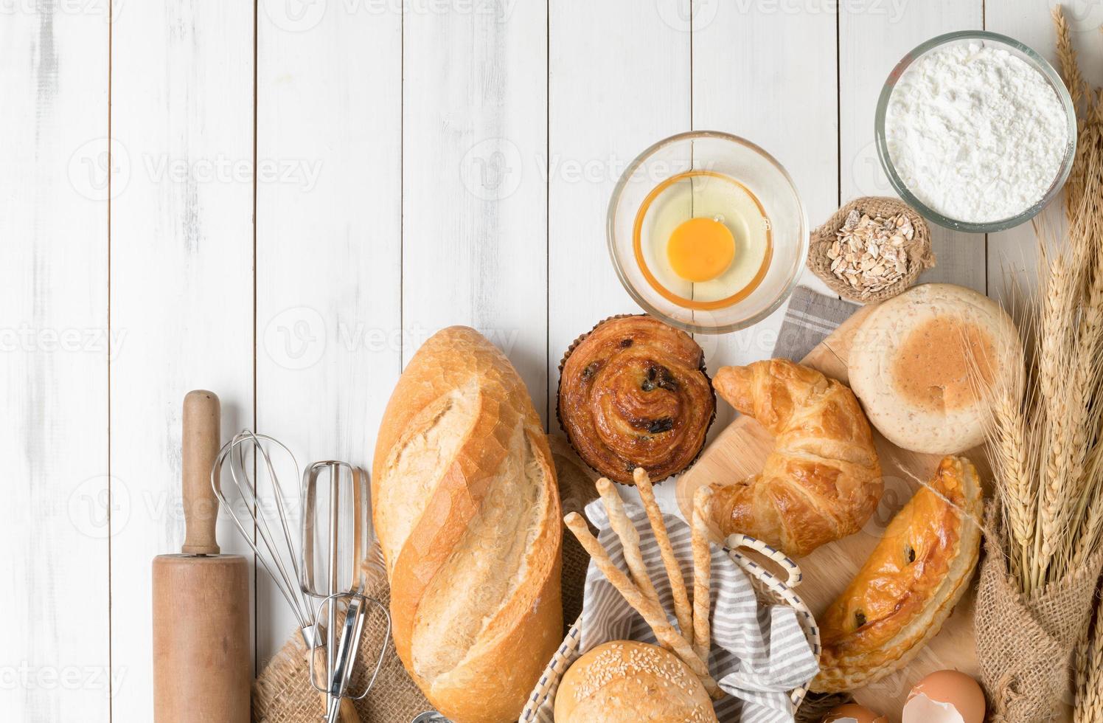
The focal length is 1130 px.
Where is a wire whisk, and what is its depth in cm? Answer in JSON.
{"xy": [259, 516], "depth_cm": 71.7}
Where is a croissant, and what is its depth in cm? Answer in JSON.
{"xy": [801, 458], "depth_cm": 65.0}
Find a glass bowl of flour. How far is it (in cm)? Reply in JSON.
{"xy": [976, 130], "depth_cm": 64.5}
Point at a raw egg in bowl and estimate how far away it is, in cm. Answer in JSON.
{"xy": [706, 231], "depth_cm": 67.8}
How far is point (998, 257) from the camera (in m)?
0.707
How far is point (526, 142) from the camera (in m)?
0.716
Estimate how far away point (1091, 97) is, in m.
0.690
